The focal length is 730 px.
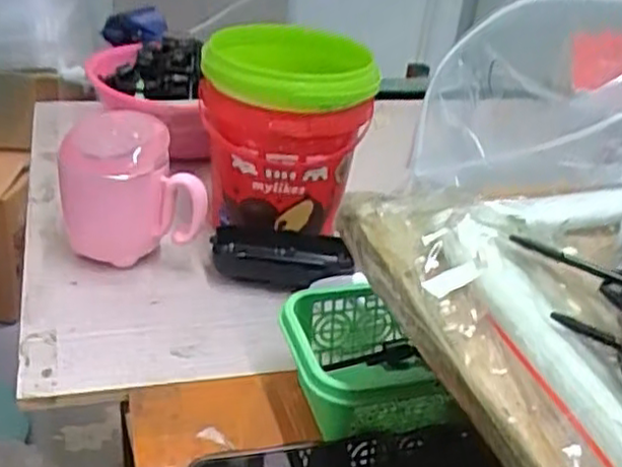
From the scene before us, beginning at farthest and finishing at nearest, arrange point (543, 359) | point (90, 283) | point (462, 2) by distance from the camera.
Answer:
point (462, 2), point (90, 283), point (543, 359)

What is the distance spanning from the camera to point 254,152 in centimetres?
53.5

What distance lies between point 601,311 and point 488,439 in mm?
82

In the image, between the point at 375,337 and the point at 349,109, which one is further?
the point at 349,109

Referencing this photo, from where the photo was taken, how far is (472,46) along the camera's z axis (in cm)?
54.8

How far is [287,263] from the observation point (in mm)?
558

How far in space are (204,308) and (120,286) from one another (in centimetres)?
6.4

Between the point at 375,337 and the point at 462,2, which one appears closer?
the point at 375,337

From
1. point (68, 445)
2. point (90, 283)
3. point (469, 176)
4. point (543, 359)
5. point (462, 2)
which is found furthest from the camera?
point (462, 2)

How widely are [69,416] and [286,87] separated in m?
1.006

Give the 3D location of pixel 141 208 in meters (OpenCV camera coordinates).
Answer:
(-0.124, -0.018, 0.531)

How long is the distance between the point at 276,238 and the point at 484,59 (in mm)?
213

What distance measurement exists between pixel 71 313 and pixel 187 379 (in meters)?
0.101

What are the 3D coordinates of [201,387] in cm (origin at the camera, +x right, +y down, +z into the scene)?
(-6.7, 9.5, 44.7)

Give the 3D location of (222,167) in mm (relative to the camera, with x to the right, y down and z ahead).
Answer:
(-68, -51, 558)

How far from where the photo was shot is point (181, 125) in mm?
635

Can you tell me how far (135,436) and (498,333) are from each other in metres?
0.225

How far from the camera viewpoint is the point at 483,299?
0.304 metres

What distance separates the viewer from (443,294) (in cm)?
31.5

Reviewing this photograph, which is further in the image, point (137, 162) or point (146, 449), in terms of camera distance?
point (137, 162)

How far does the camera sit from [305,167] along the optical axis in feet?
1.762

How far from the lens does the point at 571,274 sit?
32.4 centimetres

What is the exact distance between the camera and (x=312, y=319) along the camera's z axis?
444 millimetres
